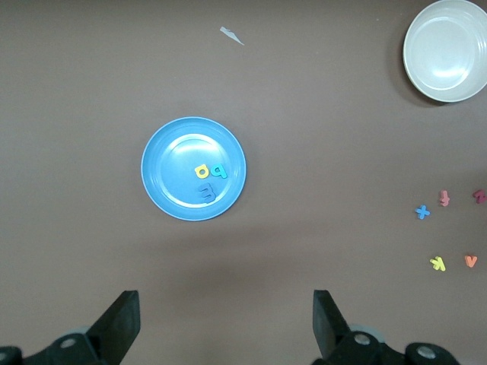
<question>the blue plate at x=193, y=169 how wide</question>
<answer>19.6 centimeters</answer>
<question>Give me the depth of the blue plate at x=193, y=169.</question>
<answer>57.5 centimeters</answer>
